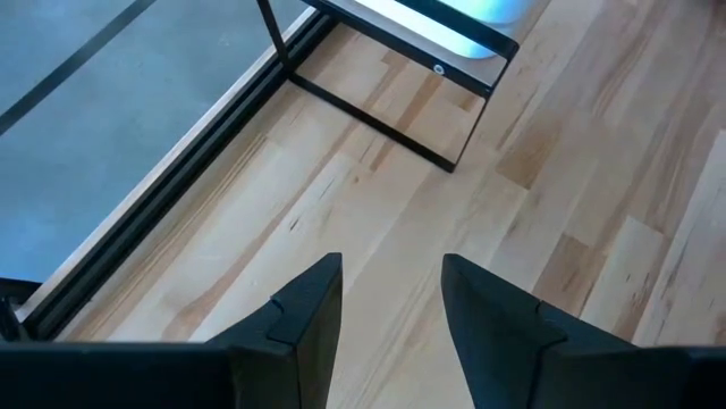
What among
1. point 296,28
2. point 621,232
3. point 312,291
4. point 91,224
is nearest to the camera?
point 312,291

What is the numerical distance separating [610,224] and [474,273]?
32.7 centimetres

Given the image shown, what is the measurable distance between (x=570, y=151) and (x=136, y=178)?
1.425 m

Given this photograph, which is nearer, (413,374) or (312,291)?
(312,291)

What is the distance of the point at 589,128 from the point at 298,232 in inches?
12.43

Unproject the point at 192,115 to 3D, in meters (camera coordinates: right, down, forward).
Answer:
(-0.677, -0.361, 1.427)

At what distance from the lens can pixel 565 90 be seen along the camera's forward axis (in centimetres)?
39.6

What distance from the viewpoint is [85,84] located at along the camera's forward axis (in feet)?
4.879

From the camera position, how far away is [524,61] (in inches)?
16.11

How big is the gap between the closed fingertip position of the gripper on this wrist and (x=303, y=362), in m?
0.053

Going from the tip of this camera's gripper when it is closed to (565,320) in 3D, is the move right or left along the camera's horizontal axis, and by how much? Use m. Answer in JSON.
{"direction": "right", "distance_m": 0.026}

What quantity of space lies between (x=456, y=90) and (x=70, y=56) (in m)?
1.841

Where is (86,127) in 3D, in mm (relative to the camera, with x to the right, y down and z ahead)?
(-1086, -312, 1416)

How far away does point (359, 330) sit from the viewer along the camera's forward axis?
0.314 metres

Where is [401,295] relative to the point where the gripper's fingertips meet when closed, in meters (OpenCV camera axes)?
(0.021, 0.058, 0.214)

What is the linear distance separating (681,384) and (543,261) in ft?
1.068

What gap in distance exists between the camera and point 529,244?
339 mm

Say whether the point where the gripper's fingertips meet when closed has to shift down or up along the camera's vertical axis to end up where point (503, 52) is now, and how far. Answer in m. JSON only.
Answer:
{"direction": "up", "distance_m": 0.101}

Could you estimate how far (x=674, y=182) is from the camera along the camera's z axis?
14.14 inches

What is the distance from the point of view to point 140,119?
142.5 cm

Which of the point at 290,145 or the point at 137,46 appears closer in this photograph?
the point at 290,145

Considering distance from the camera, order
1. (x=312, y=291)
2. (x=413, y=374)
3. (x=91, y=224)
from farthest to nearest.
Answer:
(x=91, y=224) → (x=413, y=374) → (x=312, y=291)

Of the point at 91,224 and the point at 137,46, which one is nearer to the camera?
the point at 91,224

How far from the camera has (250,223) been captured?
34.6 centimetres

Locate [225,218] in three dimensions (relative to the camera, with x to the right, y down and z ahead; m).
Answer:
(-0.133, 0.010, 0.347)

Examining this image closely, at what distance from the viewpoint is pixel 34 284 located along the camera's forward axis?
332mm

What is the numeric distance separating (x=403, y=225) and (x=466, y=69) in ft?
0.526
